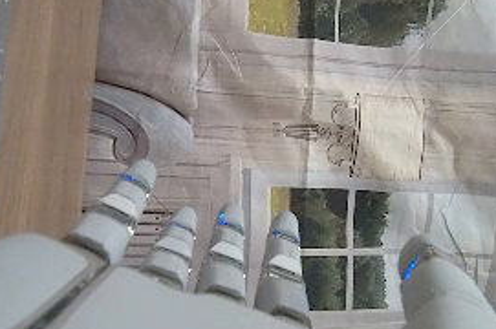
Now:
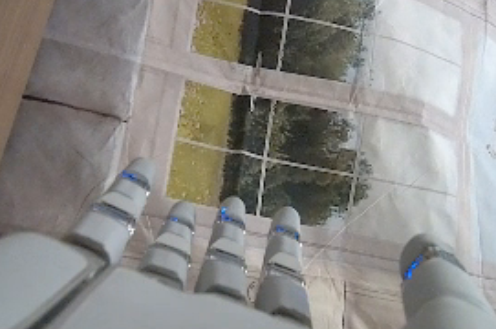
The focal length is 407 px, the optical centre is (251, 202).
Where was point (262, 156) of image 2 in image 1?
out of view
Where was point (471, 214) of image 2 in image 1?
out of view
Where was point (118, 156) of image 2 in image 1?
out of view
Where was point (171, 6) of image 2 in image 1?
out of view
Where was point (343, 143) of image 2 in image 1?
out of view
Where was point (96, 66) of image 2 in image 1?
out of view
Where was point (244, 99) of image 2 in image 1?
out of view
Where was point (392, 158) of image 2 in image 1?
out of view
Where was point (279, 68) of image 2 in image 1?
out of view
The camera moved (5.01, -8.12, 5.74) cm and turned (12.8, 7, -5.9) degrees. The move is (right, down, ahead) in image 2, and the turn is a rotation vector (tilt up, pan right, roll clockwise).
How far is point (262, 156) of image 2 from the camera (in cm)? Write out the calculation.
Same point in image 1: out of view, so can't triangulate
Depth by eye ≈ 55.7 cm
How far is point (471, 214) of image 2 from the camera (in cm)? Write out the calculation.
Same point in image 1: out of view, so can't triangulate
Depth by eye ≈ 60.4 cm
